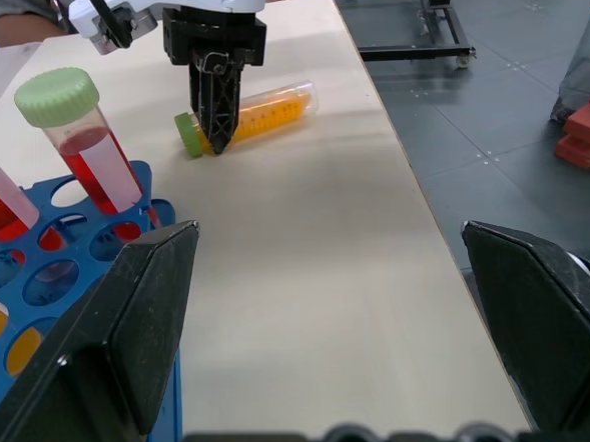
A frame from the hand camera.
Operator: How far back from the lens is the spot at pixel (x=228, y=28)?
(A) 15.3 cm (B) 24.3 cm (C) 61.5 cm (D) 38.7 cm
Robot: (B)
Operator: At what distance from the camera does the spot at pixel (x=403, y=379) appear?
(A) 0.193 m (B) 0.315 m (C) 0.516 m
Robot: (A)
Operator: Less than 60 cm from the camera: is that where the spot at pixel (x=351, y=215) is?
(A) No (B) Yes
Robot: (B)
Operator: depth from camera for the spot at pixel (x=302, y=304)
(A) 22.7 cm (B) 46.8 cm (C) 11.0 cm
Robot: (A)
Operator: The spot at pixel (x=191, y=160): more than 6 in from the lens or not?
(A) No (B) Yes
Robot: (B)
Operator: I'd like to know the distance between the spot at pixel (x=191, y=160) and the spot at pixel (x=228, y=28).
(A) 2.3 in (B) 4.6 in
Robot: (B)
